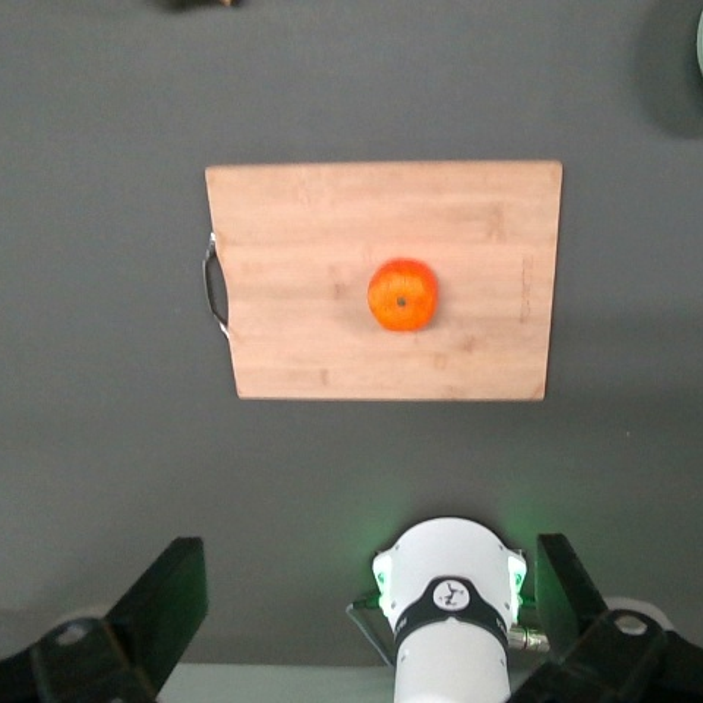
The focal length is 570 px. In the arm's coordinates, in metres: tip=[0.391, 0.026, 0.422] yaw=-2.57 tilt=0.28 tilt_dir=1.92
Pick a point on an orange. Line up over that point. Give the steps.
Orange: pixel (402, 286)
Where the gripper would land: (421, 280)
Error right in the picture ≈ -0.018 m
Error up in the picture ≈ -0.004 m
Picture right, in the arm's axes = (cos(yaw), sin(yaw)) = (cos(-2.57), sin(-2.57)) = (-0.841, -0.541)
Picture up, in the arm's axes = (-sin(yaw), cos(yaw)) = (0.541, -0.841)
Move = error right × picture right + error up × picture up = -0.018 × (-0.841, -0.541) + (-0.004) × (0.541, -0.841) = (0.013, 0.013) m
Target = tip + move = (0.391, 0.026) + (0.013, 0.013) = (0.404, 0.039) m
Length of the move = √(0.013² + 0.013²) = 0.018 m
Lined up already (within 0.02 m)? 0.018 < 0.02, so yes
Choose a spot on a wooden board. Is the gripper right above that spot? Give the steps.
Wooden board: pixel (305, 233)
Where the gripper would land: (421, 280)
Error right in the picture ≈ -0.113 m
Error up in the picture ≈ 0.036 m
Picture right, in the arm's axes = (cos(yaw), sin(yaw)) = (cos(-2.57), sin(-2.57)) = (-0.841, -0.541)
Picture up, in the arm's axes = (-sin(yaw), cos(yaw)) = (0.541, -0.841)
Move = error right × picture right + error up × picture up = -0.113 × (-0.841, -0.541) + 0.036 × (0.541, -0.841) = (0.115, 0.031) m
Target = tip + move = (0.391, 0.026) + (0.115, 0.031) = (0.506, 0.057) m
Length of the move = √(0.115² + 0.031²) = 0.119 m
Lined up (within 0.02 m)? 0.119 ≥ 0.02, so no
